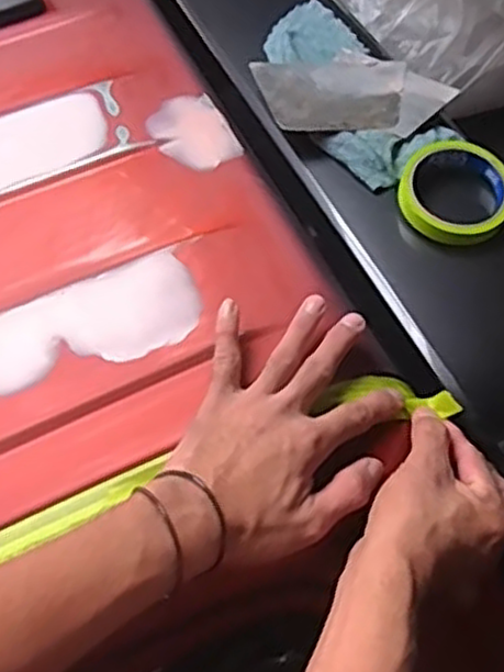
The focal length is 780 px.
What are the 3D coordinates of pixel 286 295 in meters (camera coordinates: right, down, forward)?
(0.028, -0.032, 0.612)

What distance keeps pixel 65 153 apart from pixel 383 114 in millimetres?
283

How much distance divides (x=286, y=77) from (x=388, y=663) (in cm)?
50.1

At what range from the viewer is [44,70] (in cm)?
76.1

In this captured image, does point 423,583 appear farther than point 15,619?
Yes

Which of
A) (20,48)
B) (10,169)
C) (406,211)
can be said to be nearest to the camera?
(406,211)

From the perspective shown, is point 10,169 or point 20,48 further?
point 20,48

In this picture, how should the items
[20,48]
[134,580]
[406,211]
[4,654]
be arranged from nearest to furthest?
[4,654], [134,580], [406,211], [20,48]

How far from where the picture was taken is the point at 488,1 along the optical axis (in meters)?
1.035

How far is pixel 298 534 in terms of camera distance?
0.491 m

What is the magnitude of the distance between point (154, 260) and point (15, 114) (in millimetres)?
233

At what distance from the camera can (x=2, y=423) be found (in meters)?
0.571

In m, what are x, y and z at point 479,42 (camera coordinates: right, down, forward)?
(0.329, -0.426, 1.074)

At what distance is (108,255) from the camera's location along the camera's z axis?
63.4 cm

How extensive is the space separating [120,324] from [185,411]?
0.088 meters

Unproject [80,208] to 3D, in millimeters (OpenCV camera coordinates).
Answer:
(-140, -107, 657)

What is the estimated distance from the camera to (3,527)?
0.537m

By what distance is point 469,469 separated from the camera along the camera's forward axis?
53.0 cm

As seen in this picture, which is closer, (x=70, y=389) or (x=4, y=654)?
(x=4, y=654)

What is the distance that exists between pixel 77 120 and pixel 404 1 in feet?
1.933

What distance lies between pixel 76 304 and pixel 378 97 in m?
0.319

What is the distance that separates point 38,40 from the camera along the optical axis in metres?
0.792

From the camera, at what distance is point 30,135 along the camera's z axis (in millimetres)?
718
